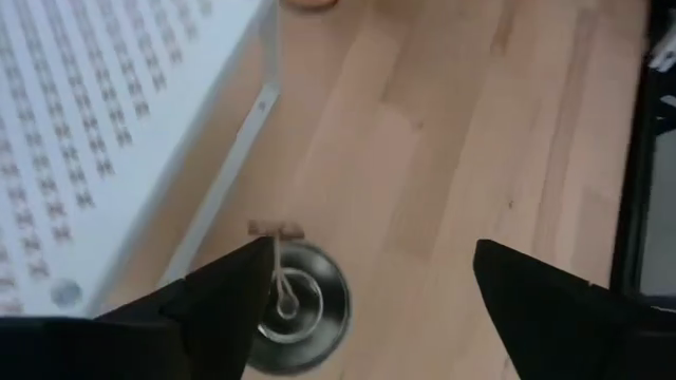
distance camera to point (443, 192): 13.1 in
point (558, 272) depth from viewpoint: 3.1 in
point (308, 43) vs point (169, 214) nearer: point (169, 214)
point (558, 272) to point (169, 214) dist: 11.1 in
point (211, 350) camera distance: 2.7 in
